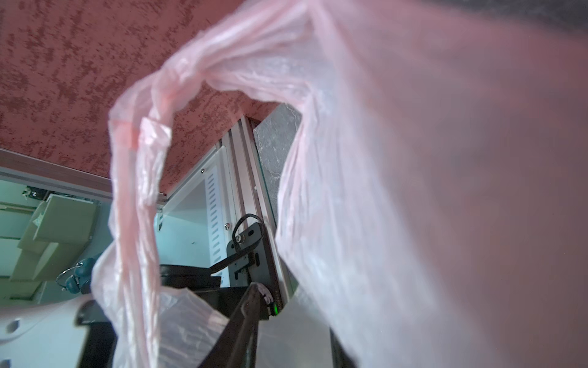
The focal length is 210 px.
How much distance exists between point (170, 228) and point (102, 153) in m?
0.179

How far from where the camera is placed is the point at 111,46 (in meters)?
0.270

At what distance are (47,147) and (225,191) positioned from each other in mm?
302

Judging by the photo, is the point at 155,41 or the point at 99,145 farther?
the point at 99,145

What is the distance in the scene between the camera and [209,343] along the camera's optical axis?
0.117 meters

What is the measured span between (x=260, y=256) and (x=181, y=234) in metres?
0.230

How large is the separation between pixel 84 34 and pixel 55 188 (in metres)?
0.271

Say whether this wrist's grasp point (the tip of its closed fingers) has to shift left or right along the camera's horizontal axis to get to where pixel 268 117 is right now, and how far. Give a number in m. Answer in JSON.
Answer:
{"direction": "left", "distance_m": 0.037}

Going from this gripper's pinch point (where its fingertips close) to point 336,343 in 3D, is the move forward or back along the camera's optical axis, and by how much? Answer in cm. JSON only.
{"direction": "back", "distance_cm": 2.0}

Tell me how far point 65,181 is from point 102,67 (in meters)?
0.224

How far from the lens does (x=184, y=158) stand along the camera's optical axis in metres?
0.435

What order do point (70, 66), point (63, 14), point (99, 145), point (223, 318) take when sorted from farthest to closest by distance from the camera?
point (99, 145), point (70, 66), point (63, 14), point (223, 318)

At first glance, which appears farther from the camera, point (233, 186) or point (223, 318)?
point (233, 186)

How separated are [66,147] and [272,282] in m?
0.412

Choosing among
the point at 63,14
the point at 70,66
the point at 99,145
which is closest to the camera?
the point at 63,14

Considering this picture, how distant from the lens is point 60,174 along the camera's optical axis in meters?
0.367

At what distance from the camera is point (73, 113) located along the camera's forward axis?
0.317 meters

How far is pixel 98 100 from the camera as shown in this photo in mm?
313

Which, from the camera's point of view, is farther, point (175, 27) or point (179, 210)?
point (179, 210)

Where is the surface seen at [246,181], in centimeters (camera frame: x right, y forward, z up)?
(-7.0, 33.1, -0.3)

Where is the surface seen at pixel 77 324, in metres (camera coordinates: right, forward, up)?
(-0.123, 0.119, -0.079)

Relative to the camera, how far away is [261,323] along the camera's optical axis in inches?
7.66

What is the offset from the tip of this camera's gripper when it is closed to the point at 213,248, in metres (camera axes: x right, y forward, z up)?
(-0.120, 0.233, -0.053)

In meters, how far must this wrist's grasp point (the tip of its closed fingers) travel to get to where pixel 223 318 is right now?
0.062

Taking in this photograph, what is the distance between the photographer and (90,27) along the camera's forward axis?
0.824ft

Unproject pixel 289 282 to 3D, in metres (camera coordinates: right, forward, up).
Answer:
(-0.001, 0.229, -0.108)

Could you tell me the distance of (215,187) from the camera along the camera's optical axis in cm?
37.8
